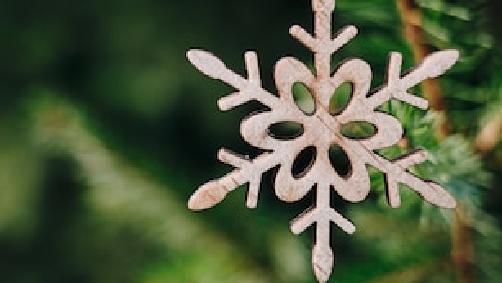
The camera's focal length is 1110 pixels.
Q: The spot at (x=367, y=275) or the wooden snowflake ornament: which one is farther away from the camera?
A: spot at (x=367, y=275)
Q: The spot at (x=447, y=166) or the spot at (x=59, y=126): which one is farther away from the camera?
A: spot at (x=59, y=126)
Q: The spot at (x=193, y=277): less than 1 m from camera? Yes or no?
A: yes
